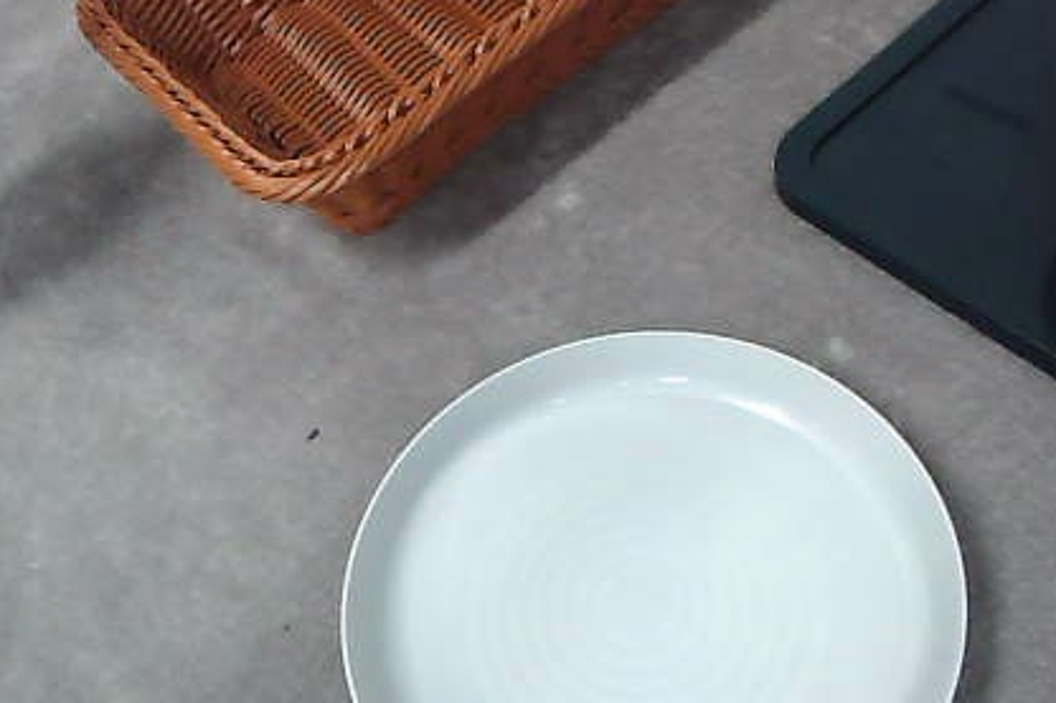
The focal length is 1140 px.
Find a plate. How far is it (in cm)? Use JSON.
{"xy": [658, 549], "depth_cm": 36.4}
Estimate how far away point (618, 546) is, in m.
0.368
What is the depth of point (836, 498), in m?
0.355
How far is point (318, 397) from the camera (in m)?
0.432
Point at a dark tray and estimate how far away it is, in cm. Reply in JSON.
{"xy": [945, 163], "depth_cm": 40.6}
